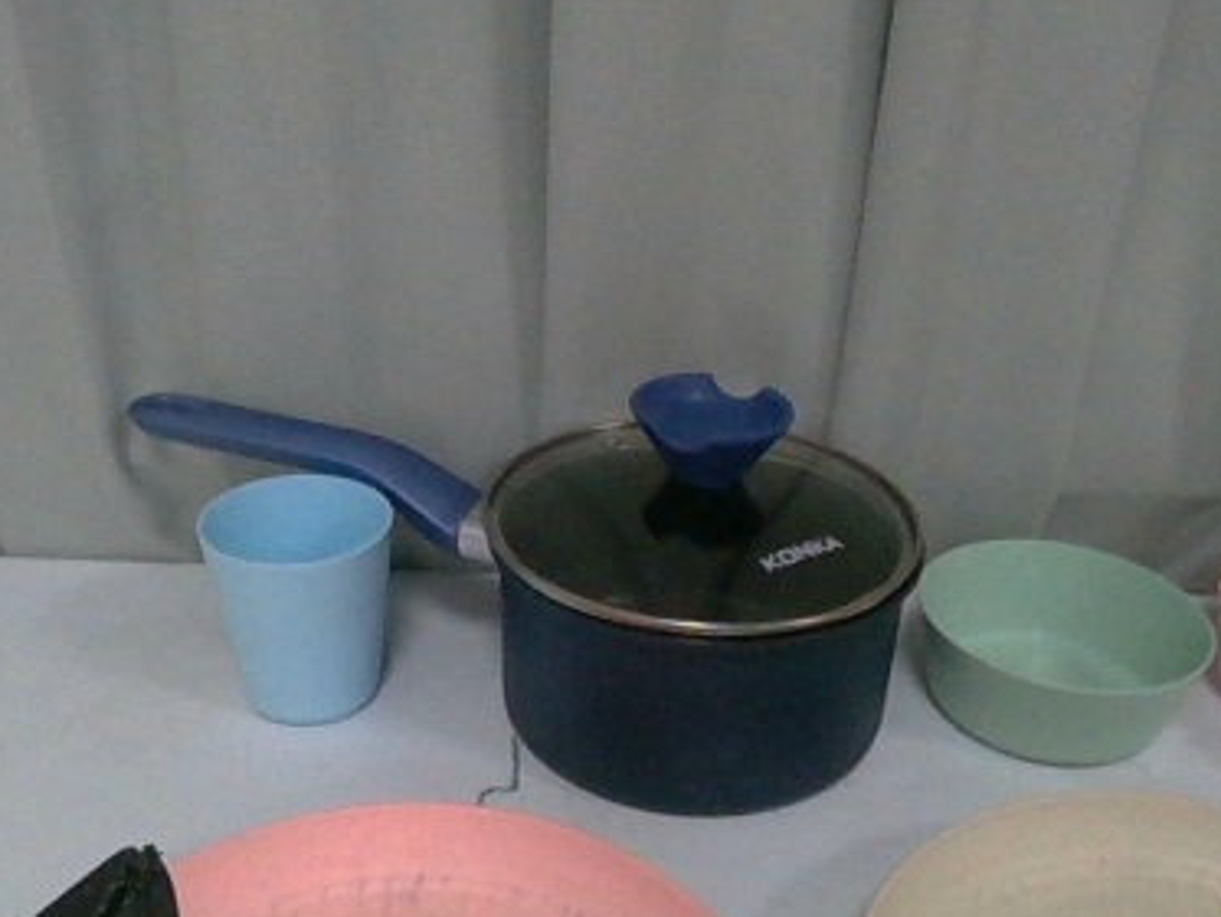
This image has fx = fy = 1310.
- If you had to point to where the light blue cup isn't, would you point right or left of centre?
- right
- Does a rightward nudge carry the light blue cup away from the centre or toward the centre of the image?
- toward the centre
